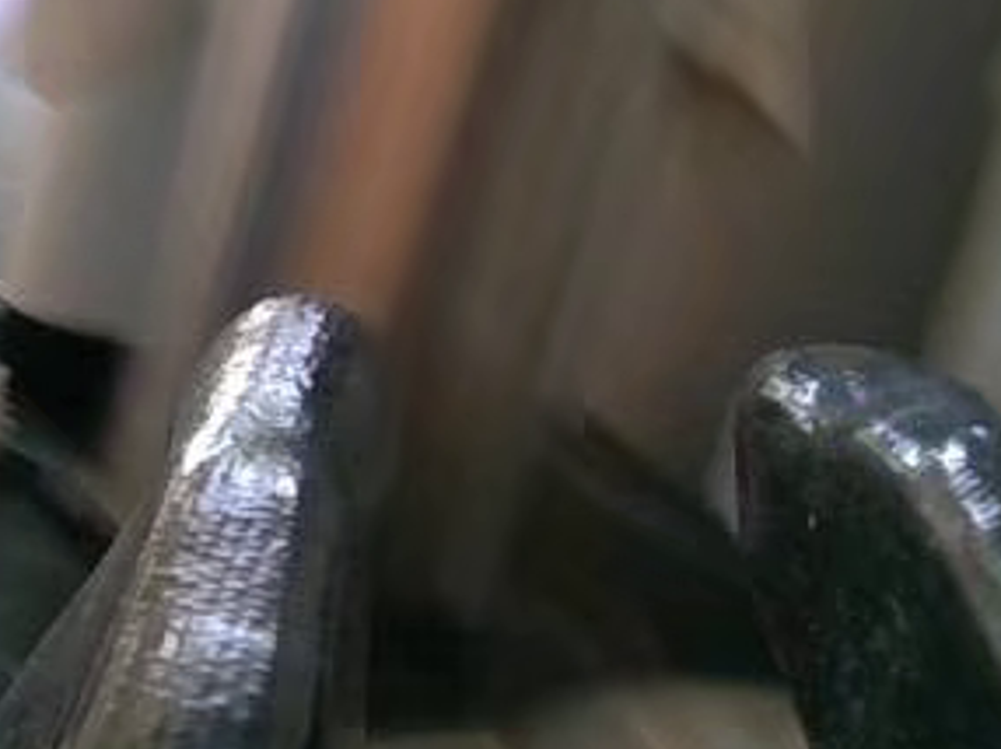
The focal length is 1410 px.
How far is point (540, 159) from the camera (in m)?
0.346
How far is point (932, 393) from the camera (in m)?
0.083
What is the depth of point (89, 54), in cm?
41.7
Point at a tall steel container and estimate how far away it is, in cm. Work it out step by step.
Pixel: (418, 19)
Edge pixels: (200, 66), (650, 168)
Apparent size = sqrt((650 - 200)**2 + (168 - 66)**2) = 461 px
Physical size ~ 11.7 cm
Depth = focal length * physical size / apparent size = 1410 * 11.7 / 461 = 35.8 cm
